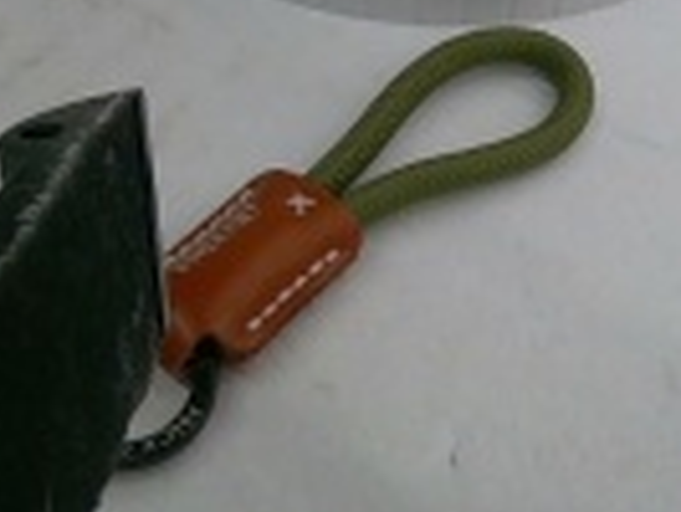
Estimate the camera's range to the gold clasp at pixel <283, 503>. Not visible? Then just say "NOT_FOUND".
NOT_FOUND

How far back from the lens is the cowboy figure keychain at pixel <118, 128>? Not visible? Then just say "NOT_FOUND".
NOT_FOUND

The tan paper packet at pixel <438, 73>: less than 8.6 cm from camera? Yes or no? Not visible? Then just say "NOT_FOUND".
NOT_FOUND

depth from camera for the keychain at pixel <258, 248>
Not visible? Then just say "NOT_FOUND".
18.3 cm

